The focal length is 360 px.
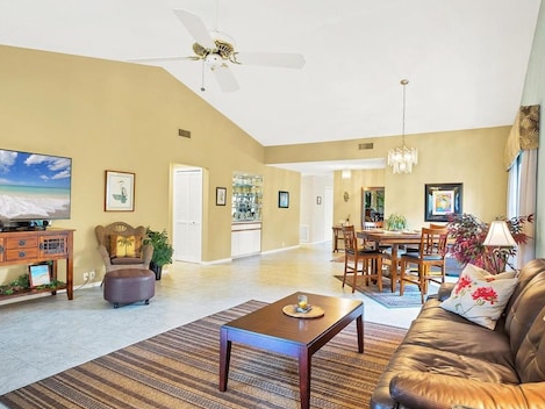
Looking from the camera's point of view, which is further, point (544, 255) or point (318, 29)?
point (318, 29)

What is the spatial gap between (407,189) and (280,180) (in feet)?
11.5

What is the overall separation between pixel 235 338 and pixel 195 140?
17.2 feet

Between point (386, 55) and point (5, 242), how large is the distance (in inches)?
207

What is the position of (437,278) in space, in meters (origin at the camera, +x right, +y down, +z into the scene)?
(2.79, 1.25, 6.05)

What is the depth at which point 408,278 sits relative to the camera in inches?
220

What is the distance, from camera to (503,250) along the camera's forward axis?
4122 millimetres

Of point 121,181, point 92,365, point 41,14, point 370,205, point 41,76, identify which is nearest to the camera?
point 92,365

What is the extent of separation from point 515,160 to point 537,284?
411 centimetres

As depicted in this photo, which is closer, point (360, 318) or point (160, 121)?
point (360, 318)

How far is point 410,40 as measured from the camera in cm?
451

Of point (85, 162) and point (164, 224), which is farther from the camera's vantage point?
point (164, 224)

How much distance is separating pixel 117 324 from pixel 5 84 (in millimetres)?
3219

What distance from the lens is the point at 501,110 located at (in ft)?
20.2

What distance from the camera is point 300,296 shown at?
300 cm

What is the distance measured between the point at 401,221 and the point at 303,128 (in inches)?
112

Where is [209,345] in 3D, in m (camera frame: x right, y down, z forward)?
(-0.57, 1.28, 3.21)

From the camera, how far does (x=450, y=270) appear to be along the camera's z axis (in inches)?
263

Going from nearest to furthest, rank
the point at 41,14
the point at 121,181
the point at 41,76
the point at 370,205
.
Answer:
1. the point at 41,14
2. the point at 41,76
3. the point at 121,181
4. the point at 370,205

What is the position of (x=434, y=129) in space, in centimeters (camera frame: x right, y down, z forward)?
(315, -146, 703)

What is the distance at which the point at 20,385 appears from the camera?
245 cm

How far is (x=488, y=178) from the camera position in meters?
6.72

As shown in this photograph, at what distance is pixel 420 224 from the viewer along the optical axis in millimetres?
7320
